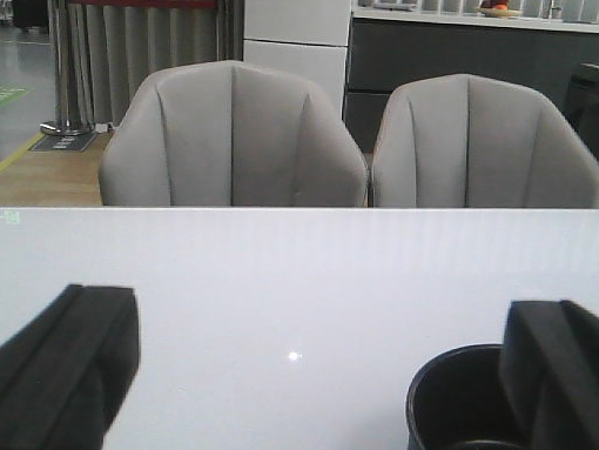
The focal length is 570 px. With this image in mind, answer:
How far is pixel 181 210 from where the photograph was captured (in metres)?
0.859

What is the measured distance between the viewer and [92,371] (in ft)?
0.296

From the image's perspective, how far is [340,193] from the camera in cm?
109.6

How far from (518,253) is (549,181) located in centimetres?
45.5

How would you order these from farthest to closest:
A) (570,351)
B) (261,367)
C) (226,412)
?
(261,367) → (226,412) → (570,351)

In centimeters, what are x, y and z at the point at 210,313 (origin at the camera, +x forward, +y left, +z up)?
(61.8, 9.3, -9.2)

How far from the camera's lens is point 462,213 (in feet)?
2.992

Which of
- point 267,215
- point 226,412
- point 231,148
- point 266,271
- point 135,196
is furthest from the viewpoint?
point 231,148

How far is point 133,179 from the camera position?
101.6cm

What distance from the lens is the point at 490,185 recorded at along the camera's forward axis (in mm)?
1222

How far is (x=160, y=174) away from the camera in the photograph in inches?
42.13

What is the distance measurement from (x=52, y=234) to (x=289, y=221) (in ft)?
1.032

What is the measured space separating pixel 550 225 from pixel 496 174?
34.5 cm

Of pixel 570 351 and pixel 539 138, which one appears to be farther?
pixel 539 138

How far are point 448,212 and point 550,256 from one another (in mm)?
180

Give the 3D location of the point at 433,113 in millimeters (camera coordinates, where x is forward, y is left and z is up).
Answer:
(1187, -282, 234)

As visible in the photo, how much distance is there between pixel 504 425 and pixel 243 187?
2.600 ft

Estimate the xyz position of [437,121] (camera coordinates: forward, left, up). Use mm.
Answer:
(1191, -290, 217)

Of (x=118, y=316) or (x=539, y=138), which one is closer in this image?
(x=118, y=316)

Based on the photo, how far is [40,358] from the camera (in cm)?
8.9

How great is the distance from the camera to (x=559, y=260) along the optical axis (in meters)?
0.775

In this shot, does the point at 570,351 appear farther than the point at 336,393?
No

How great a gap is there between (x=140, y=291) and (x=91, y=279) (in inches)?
2.49
